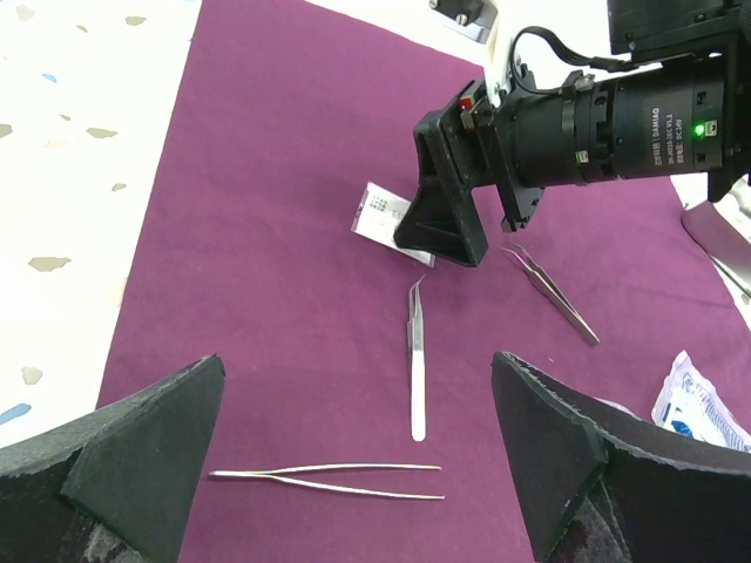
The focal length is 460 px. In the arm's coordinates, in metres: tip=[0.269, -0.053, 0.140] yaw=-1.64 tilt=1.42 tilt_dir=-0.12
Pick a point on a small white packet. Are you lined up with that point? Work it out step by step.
Small white packet: pixel (381, 210)
Going straight down, the gripper lands at: (277, 449)
Offset right in the image ~ 0.060 m
Offset up in the image ~ 0.190 m
Image right, in the arm's axes = (cos(yaw), sin(yaw)) = (cos(-1.64), sin(-1.64)) = (-0.069, -0.998)
Image up, in the arm's axes = (-sin(yaw), cos(yaw)) = (0.998, -0.069)
Move = offset right * image right + offset up * image up = 0.060 * (-0.069, -0.998) + 0.190 * (0.998, -0.069) = (0.185, -0.073) m
Target = tip + move = (0.269, -0.053) + (0.185, -0.073) = (0.454, -0.126) m
Distance to move = sqrt(0.185**2 + (-0.073)**2) = 0.199 m
Lined up (within 0.02 m)? 0.199 >= 0.02, so no
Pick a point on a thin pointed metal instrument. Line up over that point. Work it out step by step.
Thin pointed metal instrument: pixel (277, 475)
Going straight down, the gripper lands at: (277, 449)
Offset right in the image ~ 0.002 m
Offset up in the image ~ -0.014 m
Image right, in the arm's axes = (cos(yaw), sin(yaw)) = (cos(-1.64), sin(-1.64)) = (-0.069, -0.998)
Image up, in the arm's axes = (-sin(yaw), cos(yaw)) = (0.998, -0.069)
Move = offset right * image right + offset up * image up = 0.002 * (-0.069, -0.998) + (-0.014) * (0.998, -0.069) = (-0.014, -0.001) m
Target = tip + move = (0.269, -0.053) + (-0.014, -0.001) = (0.255, -0.054) m
Distance to move = sqrt((-0.014)**2 + (-0.001)**2) = 0.014 m
Lined up already (within 0.02 m)? 0.014 < 0.02, so yes
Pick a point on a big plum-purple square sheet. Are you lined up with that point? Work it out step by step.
Big plum-purple square sheet: pixel (303, 99)
Going straight down, the gripper lands at: (277, 449)
Offset right in the image ~ -0.015 m (measured parallel to the ground, though from here the point appears right of the landing spot)
Offset up in the image ~ 0.298 m
Image right, in the arm's axes = (cos(yaw), sin(yaw)) = (cos(-1.64), sin(-1.64)) = (-0.069, -0.998)
Image up, in the arm's axes = (-sin(yaw), cos(yaw)) = (0.998, -0.069)
Move = offset right * image right + offset up * image up = -0.015 * (-0.069, -0.998) + 0.298 * (0.998, -0.069) = (0.298, -0.006) m
Target = tip + move = (0.269, -0.053) + (0.298, -0.006) = (0.567, -0.059) m
Distance to move = sqrt(0.298**2 + (-0.006)**2) = 0.298 m
Lined up (within 0.02 m)? 0.298 >= 0.02, so no
